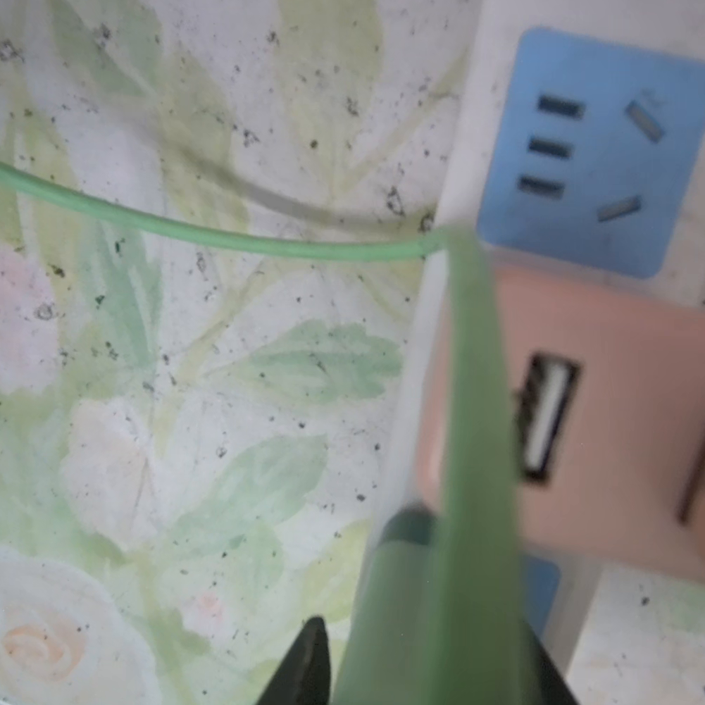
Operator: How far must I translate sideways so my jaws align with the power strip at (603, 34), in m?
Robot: Looks like 0.034m right.
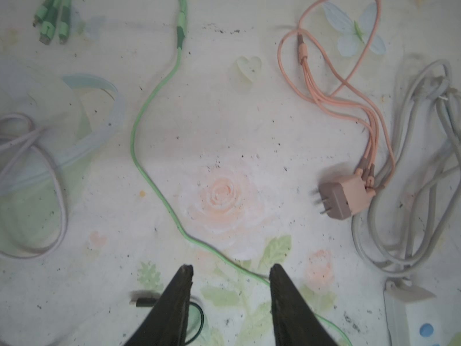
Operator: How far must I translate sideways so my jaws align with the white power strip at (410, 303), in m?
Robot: Looks like 0.218m right.
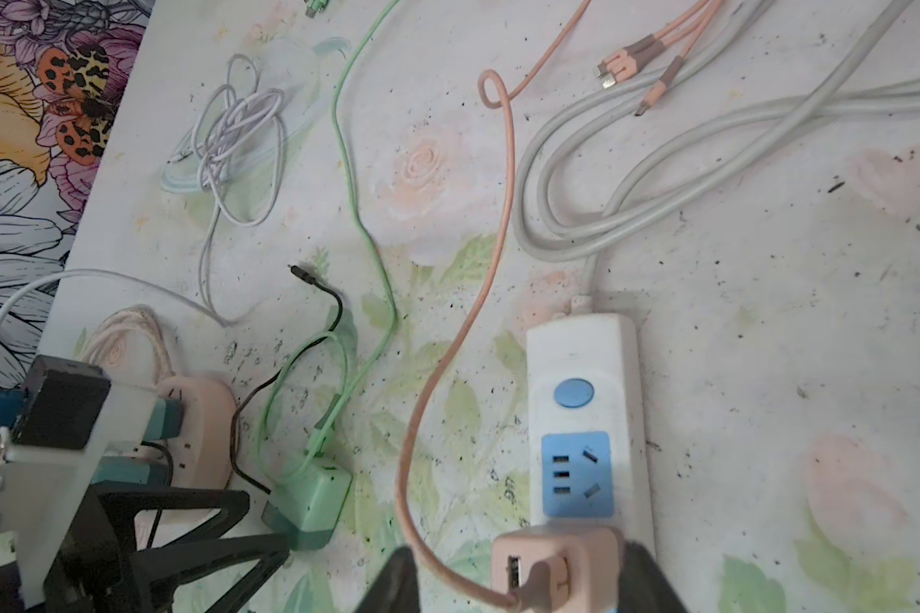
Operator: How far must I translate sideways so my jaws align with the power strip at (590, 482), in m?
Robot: Looks like 0.035m right.
